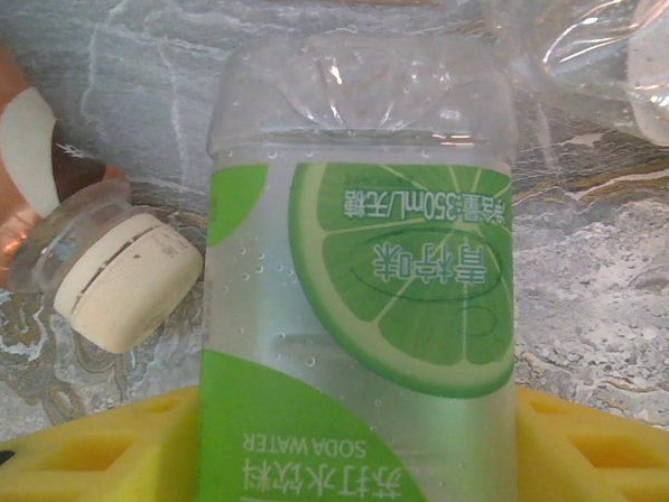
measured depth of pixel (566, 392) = 12 cm.
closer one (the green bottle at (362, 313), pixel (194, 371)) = The green bottle at (362, 313).
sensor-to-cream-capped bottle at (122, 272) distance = 10 cm.
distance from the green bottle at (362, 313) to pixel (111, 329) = 6 cm.
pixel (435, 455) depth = 6 cm.
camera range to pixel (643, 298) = 12 cm.
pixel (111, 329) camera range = 10 cm.
